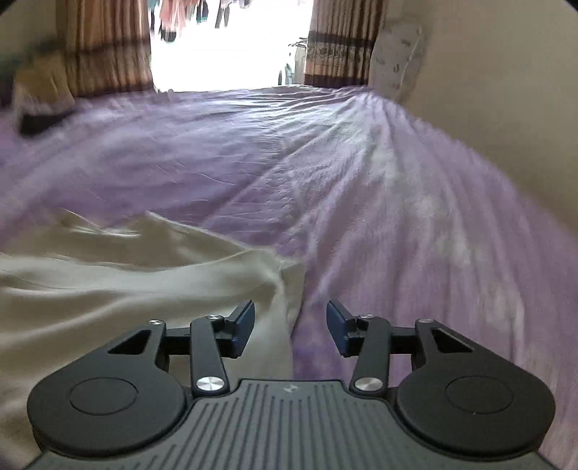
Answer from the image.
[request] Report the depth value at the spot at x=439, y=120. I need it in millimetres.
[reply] 1282 mm
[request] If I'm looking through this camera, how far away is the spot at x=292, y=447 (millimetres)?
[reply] 39 mm
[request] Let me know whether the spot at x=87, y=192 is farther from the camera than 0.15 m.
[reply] Yep
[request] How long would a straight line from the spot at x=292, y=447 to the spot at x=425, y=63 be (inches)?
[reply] 72.3 in
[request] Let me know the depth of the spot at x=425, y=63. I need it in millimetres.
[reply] 1246 mm
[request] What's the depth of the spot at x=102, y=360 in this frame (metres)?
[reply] 0.056 m
